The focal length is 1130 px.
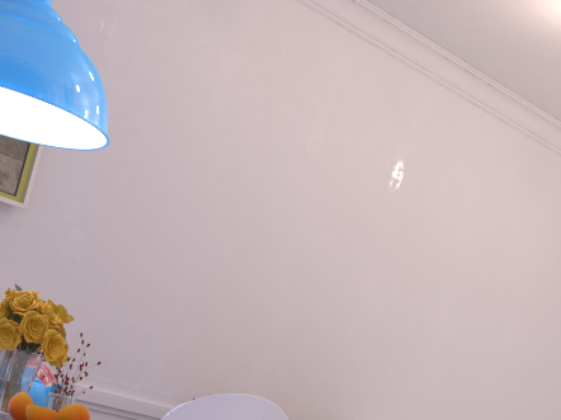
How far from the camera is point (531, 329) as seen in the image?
6.58 meters

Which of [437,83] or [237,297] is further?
[437,83]

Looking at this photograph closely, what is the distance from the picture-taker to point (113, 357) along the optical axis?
188 inches

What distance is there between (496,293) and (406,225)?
2.75ft

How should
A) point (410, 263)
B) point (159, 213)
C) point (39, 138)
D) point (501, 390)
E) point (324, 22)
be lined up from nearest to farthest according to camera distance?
1. point (39, 138)
2. point (159, 213)
3. point (324, 22)
4. point (410, 263)
5. point (501, 390)

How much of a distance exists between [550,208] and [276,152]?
212cm

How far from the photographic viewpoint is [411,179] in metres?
5.93

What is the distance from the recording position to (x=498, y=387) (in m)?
6.39

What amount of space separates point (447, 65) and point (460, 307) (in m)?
1.31

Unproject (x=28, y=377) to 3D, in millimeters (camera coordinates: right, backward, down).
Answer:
(-625, -2780, 416)

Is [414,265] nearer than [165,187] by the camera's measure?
No

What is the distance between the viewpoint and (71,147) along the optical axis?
10.5 ft

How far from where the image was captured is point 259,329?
529cm

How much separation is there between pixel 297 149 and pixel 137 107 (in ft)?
2.96

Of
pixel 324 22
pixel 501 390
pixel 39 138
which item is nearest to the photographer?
pixel 39 138

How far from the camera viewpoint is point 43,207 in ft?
15.0

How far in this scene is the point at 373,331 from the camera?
5758 millimetres

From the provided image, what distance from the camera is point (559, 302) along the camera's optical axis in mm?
6747

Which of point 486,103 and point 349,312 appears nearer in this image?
point 349,312

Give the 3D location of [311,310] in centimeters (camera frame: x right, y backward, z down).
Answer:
(15, -549, 49)

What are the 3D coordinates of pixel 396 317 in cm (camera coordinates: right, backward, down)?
(61, -586, 57)

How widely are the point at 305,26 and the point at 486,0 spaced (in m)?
0.86

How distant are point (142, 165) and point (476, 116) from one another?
2186 mm
